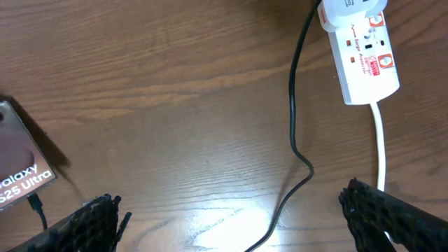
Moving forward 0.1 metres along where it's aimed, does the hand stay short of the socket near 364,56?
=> Yes
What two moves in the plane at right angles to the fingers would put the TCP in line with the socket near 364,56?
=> 0.181 metres right; 0.031 metres up
